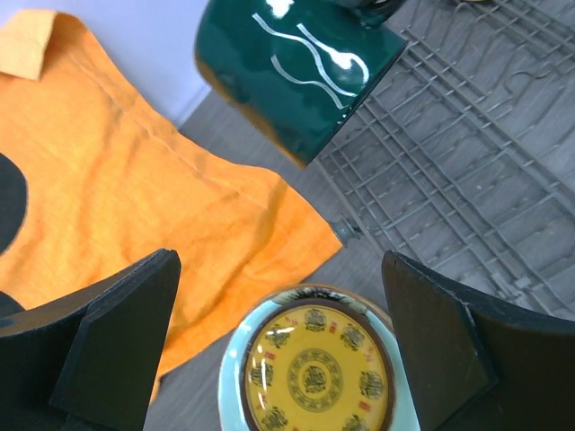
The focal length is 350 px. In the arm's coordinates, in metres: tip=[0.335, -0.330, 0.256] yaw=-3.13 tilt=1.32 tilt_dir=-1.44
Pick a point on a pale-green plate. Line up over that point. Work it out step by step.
Pale-green plate: pixel (231, 388)
Going straight down, the gripper lands at: (375, 318)
Gap right in the image ~ -0.152 m
Gap up in the image ~ -0.059 m
Image right, in the arm's axes = (cos(yaw), sin(yaw)) = (cos(-3.13), sin(-3.13)) = (-1.000, -0.012)
Image up, in the arm's axes = (-sin(yaw), cos(yaw)) = (0.012, -1.000)
Move = gap right * image right + gap up * image up = -0.152 * (-1.000, -0.012) + (-0.059) * (0.012, -1.000) = (0.151, 0.061) m
New position = tip + move = (0.335, -0.330) + (0.151, 0.061) = (0.486, -0.269) m
Length of the move = sqrt(0.151**2 + 0.061**2) = 0.163 m
Lined up to begin with (within 0.02 m)? 0.163 >= 0.02, so no
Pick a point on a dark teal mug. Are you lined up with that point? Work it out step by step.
Dark teal mug: pixel (297, 62)
Going straight down, the gripper lands at: (375, 318)
Gap right in the image ~ 0.019 m (measured parallel to the ground, though from here the point appears left of the landing spot)
Gap up in the image ~ 0.083 m
Image right, in the arm's axes = (cos(yaw), sin(yaw)) = (cos(-3.13), sin(-3.13)) = (-1.000, -0.012)
Image up, in the arm's axes = (-sin(yaw), cos(yaw)) = (0.012, -1.000)
Move = gap right * image right + gap up * image up = 0.019 * (-1.000, -0.012) + 0.083 * (0.012, -1.000) = (-0.018, -0.083) m
New position = tip + move = (0.335, -0.330) + (-0.018, -0.083) = (0.317, -0.413) m
Length of the move = sqrt((-0.018)**2 + (-0.083)**2) = 0.085 m
Lined up (within 0.02 m)? 0.085 >= 0.02, so no
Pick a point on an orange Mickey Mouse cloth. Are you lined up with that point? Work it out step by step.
Orange Mickey Mouse cloth: pixel (135, 197)
Going straight down, the gripper lands at: (375, 318)
Gap right in the image ~ -0.212 m
Gap up in the image ~ 0.119 m
Image right, in the arm's axes = (cos(yaw), sin(yaw)) = (cos(-3.13), sin(-3.13)) = (-1.000, -0.012)
Image up, in the arm's axes = (-sin(yaw), cos(yaw)) = (0.012, -1.000)
Move = gap right * image right + gap up * image up = -0.212 * (-1.000, -0.012) + 0.119 * (0.012, -1.000) = (0.213, -0.116) m
New position = tip + move = (0.335, -0.330) + (0.213, -0.116) = (0.548, -0.446) m
Length of the move = sqrt(0.213**2 + (-0.116)**2) = 0.243 m
Lined up (within 0.02 m)? 0.243 >= 0.02, so no
